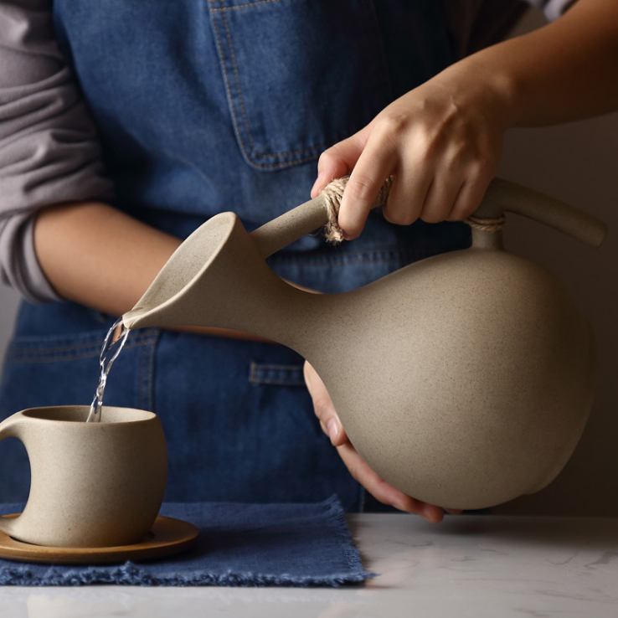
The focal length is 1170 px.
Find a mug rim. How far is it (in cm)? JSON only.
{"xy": [84, 411], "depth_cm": 69.6}
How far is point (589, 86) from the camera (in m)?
0.77
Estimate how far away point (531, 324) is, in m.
0.66
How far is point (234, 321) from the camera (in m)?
0.66
